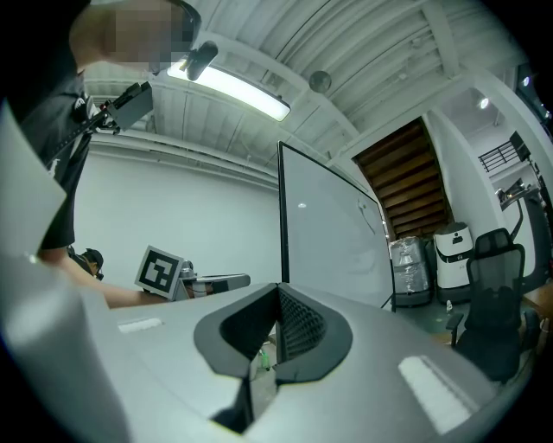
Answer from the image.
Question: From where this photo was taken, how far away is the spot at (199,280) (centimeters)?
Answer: 18.1 cm

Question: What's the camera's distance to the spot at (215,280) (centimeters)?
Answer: 19.3 cm

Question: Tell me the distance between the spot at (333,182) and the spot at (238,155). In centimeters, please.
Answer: 184.5 cm

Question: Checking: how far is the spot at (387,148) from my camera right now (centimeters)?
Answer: 146.6 cm

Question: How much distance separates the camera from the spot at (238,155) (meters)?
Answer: 2.009 m

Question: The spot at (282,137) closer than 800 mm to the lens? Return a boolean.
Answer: false

